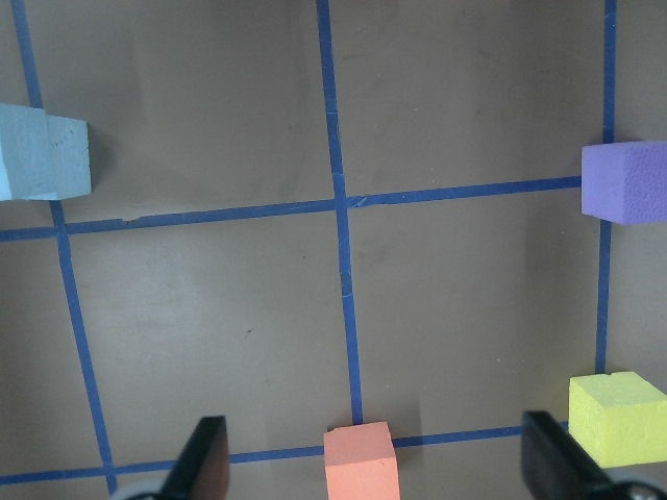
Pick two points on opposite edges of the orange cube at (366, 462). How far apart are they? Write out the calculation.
Actual size ≈ 6.0 cm
Edges: (325, 467), (395, 460)
Size in the image = √((395 - 325)² + (467 - 460)²) = 70 px
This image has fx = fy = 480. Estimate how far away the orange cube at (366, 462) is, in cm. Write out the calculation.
Distance = focal length × actual size / size in the image = 480 × 6.0 / 70 = 41.1 cm
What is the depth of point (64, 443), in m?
0.459
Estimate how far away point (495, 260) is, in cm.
43.6
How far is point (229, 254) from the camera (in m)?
0.427
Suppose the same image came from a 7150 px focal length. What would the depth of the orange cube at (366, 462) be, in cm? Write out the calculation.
Distance = focal length × actual size / size in the image = 7150 × 6.0 / 70 = 612.9 cm
